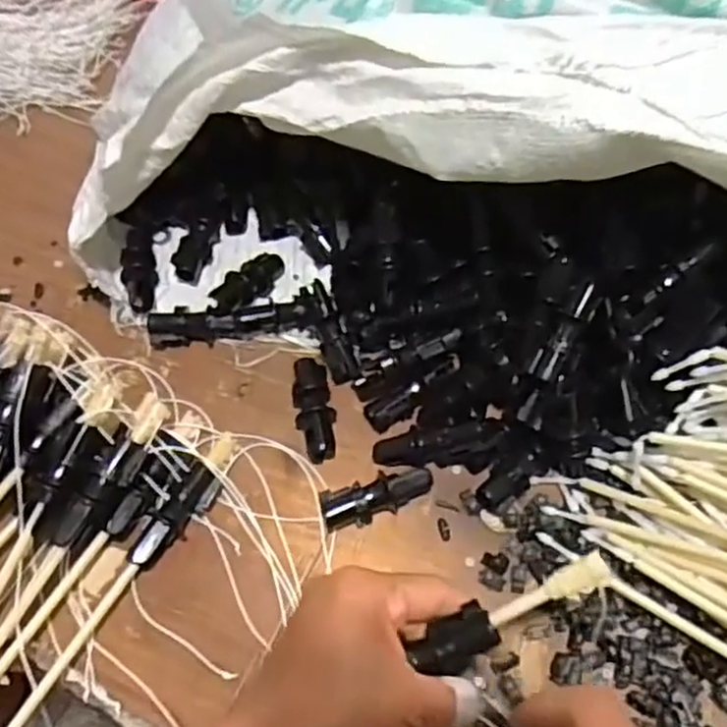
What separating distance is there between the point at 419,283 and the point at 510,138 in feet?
0.385

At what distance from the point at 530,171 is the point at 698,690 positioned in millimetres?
282

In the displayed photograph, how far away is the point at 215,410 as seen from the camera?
1.520 ft

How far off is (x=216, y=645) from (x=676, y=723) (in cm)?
24.3

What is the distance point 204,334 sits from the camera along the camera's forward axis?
1.556ft

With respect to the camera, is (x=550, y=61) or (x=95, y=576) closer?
(x=550, y=61)

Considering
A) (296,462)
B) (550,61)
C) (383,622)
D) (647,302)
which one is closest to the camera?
(383,622)

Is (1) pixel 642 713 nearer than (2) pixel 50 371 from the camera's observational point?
Yes

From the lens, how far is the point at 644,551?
394mm

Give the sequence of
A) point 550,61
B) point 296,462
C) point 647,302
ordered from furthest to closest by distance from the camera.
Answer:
point 296,462, point 647,302, point 550,61

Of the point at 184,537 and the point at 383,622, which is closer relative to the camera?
the point at 383,622

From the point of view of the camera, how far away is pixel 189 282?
1.644ft

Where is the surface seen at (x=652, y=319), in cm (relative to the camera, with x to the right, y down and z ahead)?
(16.2, -2.4, 40.0)

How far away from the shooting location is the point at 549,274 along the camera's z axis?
0.423 meters

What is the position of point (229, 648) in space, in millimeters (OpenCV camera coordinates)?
(-73, 156, 391)

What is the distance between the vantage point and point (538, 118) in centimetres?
33.9

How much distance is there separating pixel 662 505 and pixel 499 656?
0.408 feet

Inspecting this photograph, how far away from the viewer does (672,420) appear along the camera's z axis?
389 mm

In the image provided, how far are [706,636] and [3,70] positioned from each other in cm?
64.7

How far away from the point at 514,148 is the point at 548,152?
0.055 ft

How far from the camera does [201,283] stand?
50.8 cm

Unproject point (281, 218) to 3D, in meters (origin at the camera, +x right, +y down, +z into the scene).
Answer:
(-0.058, -0.103, 0.509)

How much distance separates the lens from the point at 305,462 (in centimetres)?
44.2
